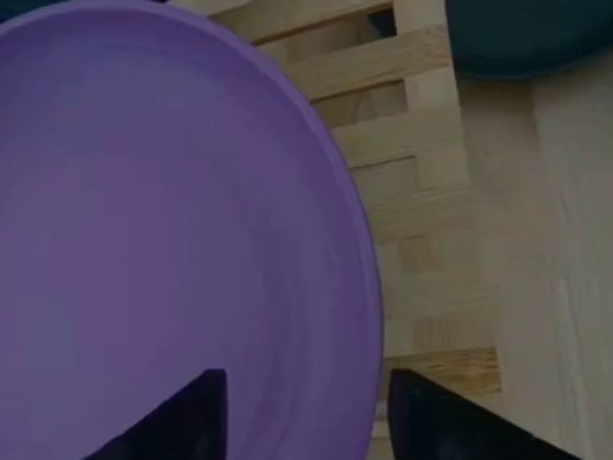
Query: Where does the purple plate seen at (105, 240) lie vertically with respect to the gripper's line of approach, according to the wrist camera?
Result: up by 1.5 centimeters
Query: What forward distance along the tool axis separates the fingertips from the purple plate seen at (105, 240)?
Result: approximately 7.9 centimeters
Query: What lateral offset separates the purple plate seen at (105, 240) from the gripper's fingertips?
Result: left by 6.4 centimeters
